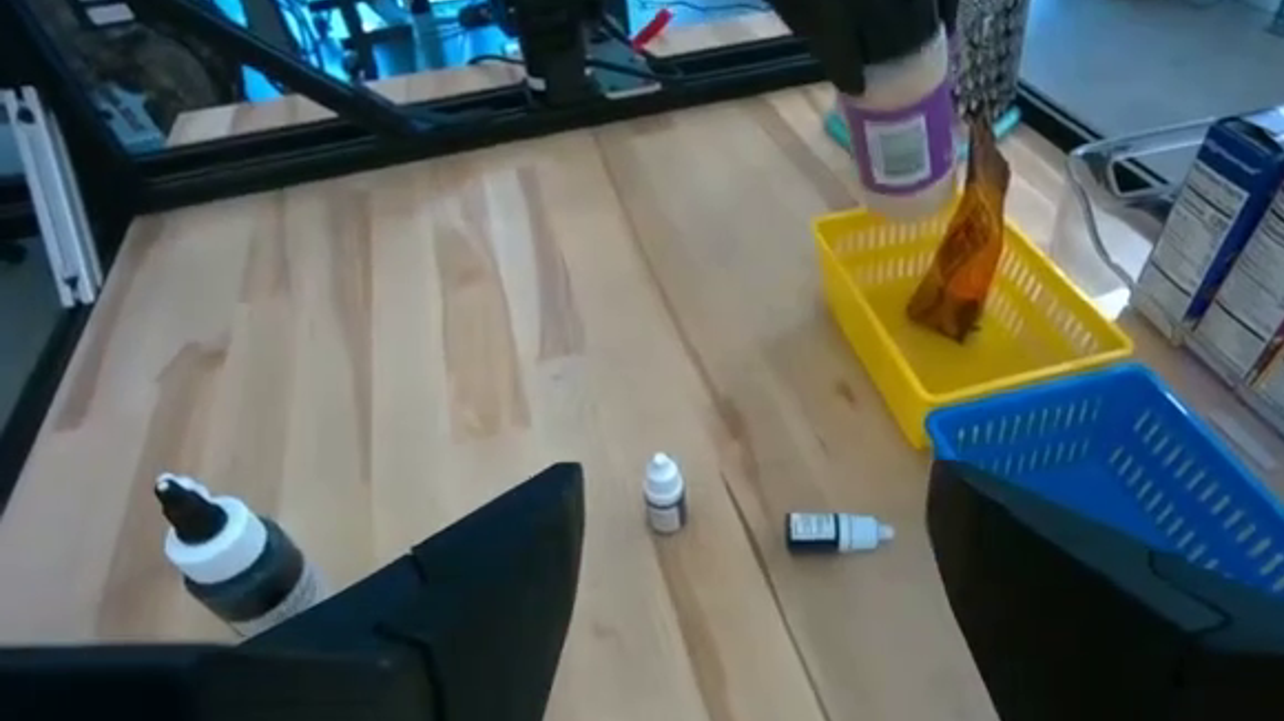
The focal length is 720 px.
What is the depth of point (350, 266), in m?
0.507
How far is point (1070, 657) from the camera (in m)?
0.072
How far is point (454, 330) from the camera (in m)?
0.455
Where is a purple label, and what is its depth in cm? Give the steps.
Pixel: (902, 138)
Edges: (853, 149), (951, 132)
Size in pixels = sqrt((951 - 853)^2 + (149 - 132)^2) = 99 px
Actual size ≈ 4.3 cm
Depth = focal length * actual size / size in pixels = 720 * 4.3 / 99 = 31.3 cm
